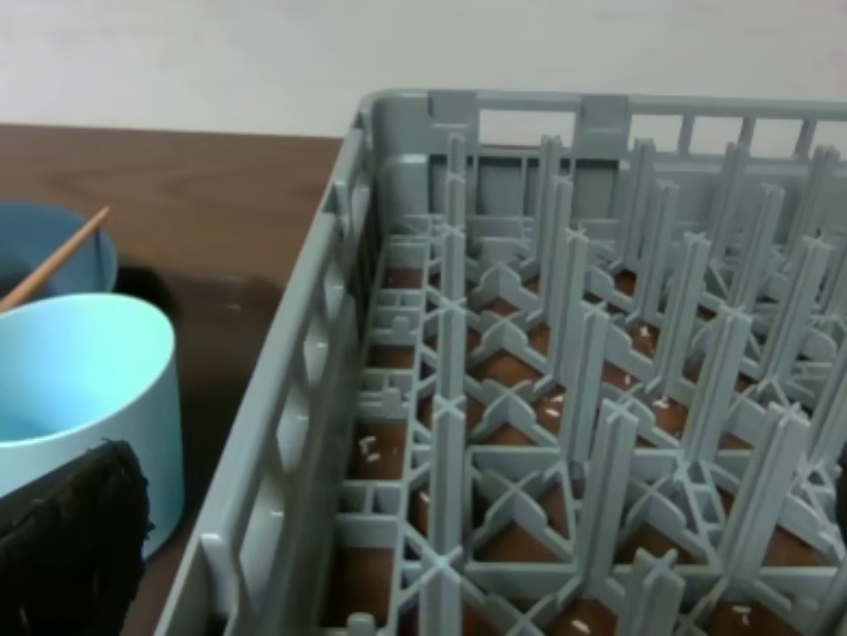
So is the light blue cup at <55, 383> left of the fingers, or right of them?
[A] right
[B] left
B
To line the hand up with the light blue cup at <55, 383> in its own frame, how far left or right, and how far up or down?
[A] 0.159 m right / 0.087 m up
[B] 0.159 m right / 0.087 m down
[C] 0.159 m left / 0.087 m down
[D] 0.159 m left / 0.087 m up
C
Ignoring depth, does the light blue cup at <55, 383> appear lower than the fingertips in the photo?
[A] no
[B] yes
A
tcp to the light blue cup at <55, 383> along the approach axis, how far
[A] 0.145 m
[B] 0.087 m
A
